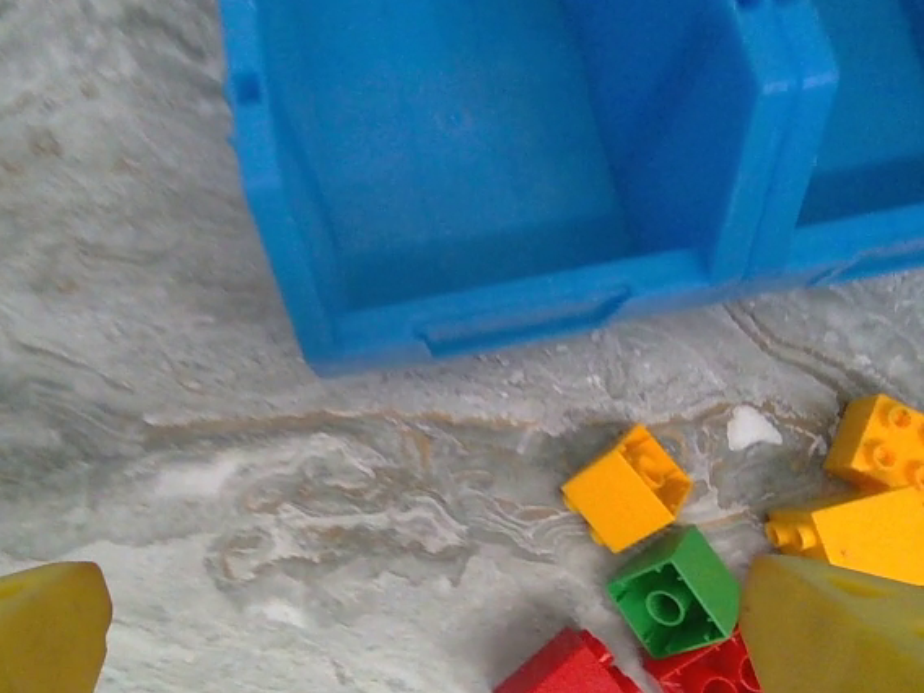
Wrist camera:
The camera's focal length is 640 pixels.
Swiping the green lego at (675, 594) away from the gripper: right or left, from the camera's view?
Answer: right
Assuming grippers parked at each side edge of the image and the closer one picks things up, will the right gripper pick up the green lego at (675, 594)?
Answer: yes
